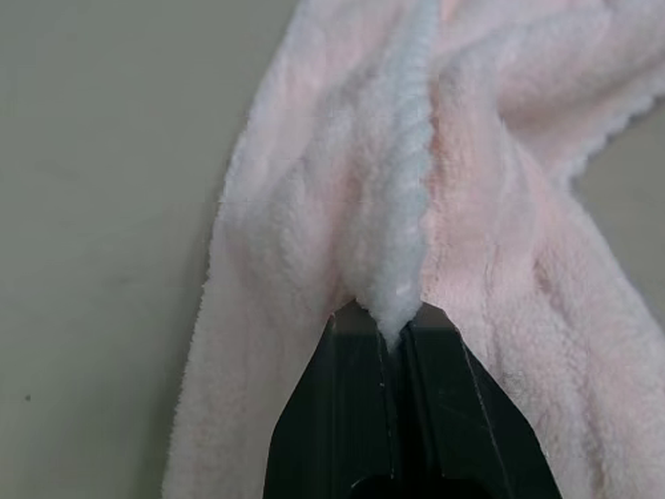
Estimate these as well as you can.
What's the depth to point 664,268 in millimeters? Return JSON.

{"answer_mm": 124}

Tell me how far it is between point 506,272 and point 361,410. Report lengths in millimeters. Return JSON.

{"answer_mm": 61}

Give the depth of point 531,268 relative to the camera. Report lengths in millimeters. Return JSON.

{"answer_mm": 115}

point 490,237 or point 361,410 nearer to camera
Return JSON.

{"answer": "point 361,410"}

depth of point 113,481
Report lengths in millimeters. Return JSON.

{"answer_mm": 127}

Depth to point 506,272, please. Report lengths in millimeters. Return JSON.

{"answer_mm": 112}

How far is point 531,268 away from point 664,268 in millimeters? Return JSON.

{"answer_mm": 36}

